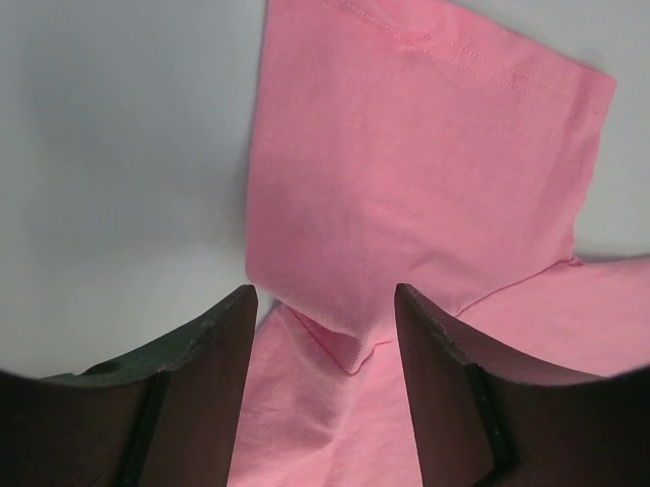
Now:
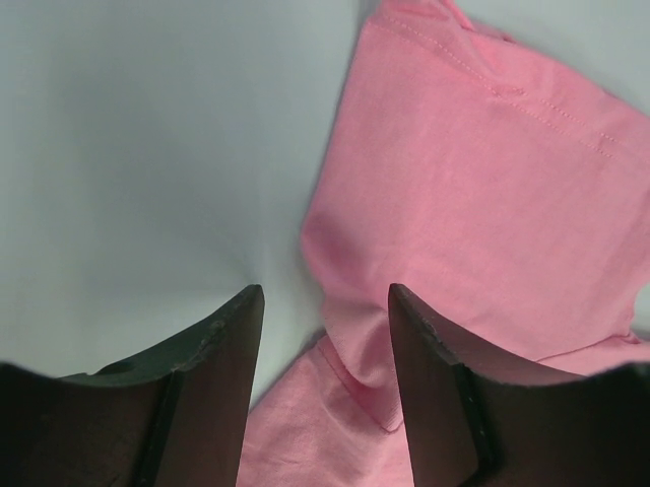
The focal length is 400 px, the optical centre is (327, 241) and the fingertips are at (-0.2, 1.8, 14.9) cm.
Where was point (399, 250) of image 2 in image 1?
[339, 197]
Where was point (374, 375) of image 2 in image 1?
[335, 320]
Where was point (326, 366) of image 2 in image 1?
[292, 316]
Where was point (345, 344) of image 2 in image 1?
[305, 293]
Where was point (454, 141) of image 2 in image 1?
[374, 90]
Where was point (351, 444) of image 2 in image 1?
[322, 387]
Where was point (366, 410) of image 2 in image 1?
[330, 355]
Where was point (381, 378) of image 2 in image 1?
[341, 323]
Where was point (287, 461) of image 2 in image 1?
[267, 409]
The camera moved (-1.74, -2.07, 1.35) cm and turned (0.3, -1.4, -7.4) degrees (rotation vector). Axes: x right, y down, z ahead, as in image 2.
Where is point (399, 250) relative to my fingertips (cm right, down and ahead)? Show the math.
Match in image 1: (339, 197)
Lens distortion: small
Corrected for the turn = (339, 197) rotated by (-0.3, 1.4, 7.4) degrees = (354, 202)
Parallax in y = 202 - 250 = -48 px
Pixels from centre = 202 - 241 = -39 px
Depth = (focal length * move down - pixels from centre * move ahead) / parallax = (400 * (-2.07) - (-39) * 1.35) / (-48) = (-828 - (-52.65)) / (-48) = -775.35 / (-48) = 16.2 cm
Right of the camera = (x - centre x) * depth / focal length = (399 - 327) * 16.2 / 400 = 2.9 cm
Down from the camera = (y - centre y) * depth / focal length = (250 - 241) * 16.2 / 400 = 0.4 cm
Offset = (right, down, depth) - fingertips = (2.9, 0.4, 16.2) - (-0.2, 1.8, 14.9) = (3.1, -1.4, 1.3) cm
If I closed now, would that point be between the fingertips? no
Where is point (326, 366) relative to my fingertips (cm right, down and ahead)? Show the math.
Match in image 1: (292, 316)
Lens distortion: small
Corrected for the turn = (292, 316) rotated by (-0.3, 1.4, 7.4) degrees = (292, 314)
Parallax in y = 314 - 366 = -52 px
Pixels from centre = 314 - 241 = 73 px
Depth = (focal length * move down - pixels from centre * move ahead) / parallax = (400 * (-2.07) - 73 * 1.35) / (-52) = (-828 - 98.55) / (-52) = -926.55 / (-52) = 17.8 cm
Right of the camera = (x - centre x) * depth / focal length = (326 - 327) * 17.8 / 400 = 0.0 cm
Down from the camera = (y - centre y) * depth / focal length = (366 - 241) * 17.8 / 400 = 5.6 cm
Offset = (right, down, depth) - fingertips = (0.0, 5.6, 17.8) - (-0.2, 1.8, 14.9) = (0.2, 3.8, 2.9) cm
If I closed now, would that point be between the fingertips? no
